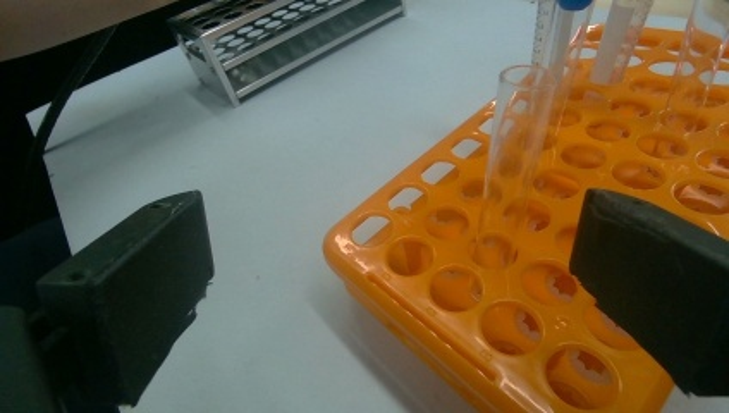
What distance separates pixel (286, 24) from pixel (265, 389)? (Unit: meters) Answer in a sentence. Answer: It comes to 0.342 meters.
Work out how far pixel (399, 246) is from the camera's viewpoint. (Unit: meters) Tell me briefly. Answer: Looks like 0.154 meters.
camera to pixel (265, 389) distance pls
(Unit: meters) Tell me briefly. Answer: Close to 0.171 meters.
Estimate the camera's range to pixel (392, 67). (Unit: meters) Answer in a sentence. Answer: The depth is 0.367 meters.
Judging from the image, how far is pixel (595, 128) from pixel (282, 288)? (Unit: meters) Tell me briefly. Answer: Straight line: 0.181 meters.
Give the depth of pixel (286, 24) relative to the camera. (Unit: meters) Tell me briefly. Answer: About 0.379 meters.
